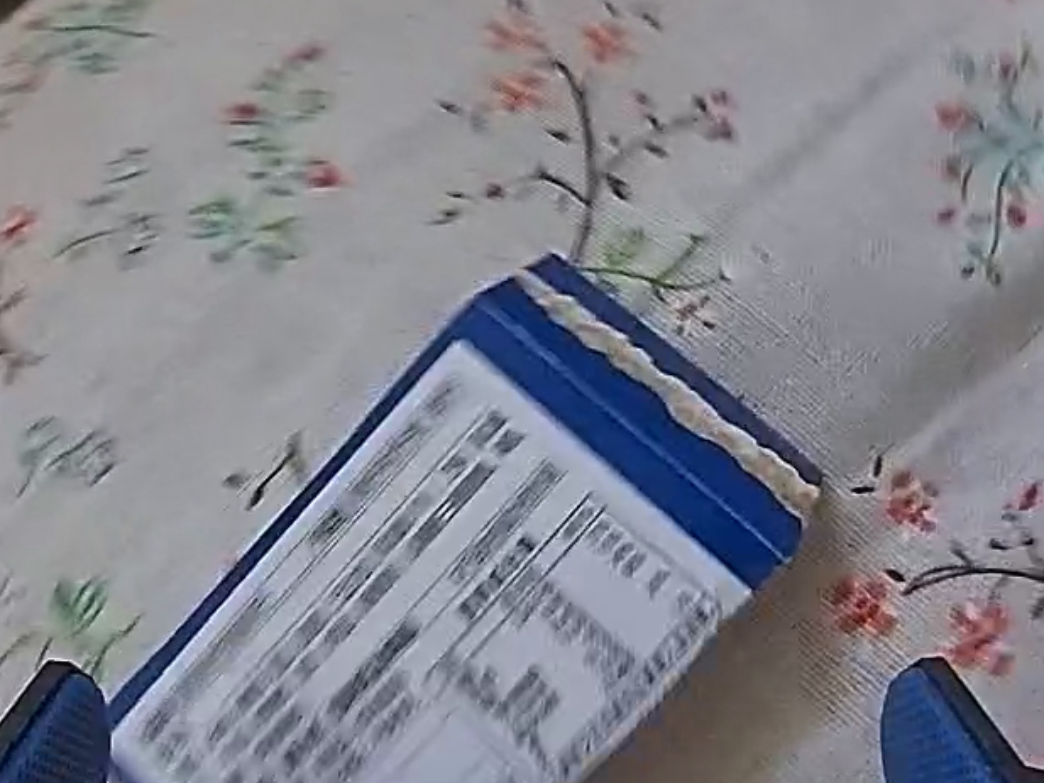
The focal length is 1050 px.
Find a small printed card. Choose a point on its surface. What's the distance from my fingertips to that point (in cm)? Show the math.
Where the fingertips would meet: pixel (499, 671), depth ≈ 13.1 cm
Small printed card: pixel (430, 700), depth ≈ 12.4 cm
Forward = object depth − fingertip depth = 12.4 − 13.1 = -0.7 cm
Right of the fingertips ≈ -0.8 cm
Down from the fingertips ≈ 0.2 cm
Distance = √(forward² + right² + down²) = √((-0.7)² + (-0.8)² + 0.2²) = 1.1 cm
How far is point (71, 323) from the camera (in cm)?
17.9
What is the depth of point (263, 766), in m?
0.125
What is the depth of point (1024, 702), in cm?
11.8
